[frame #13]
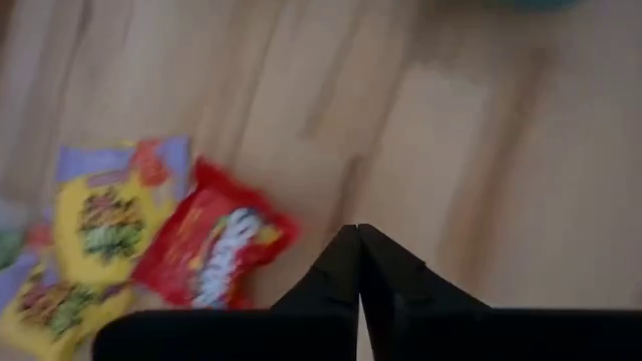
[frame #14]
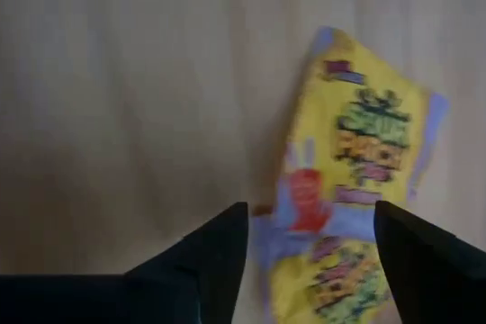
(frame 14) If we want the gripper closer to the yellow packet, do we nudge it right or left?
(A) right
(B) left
A
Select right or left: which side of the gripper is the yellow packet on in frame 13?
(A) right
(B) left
B
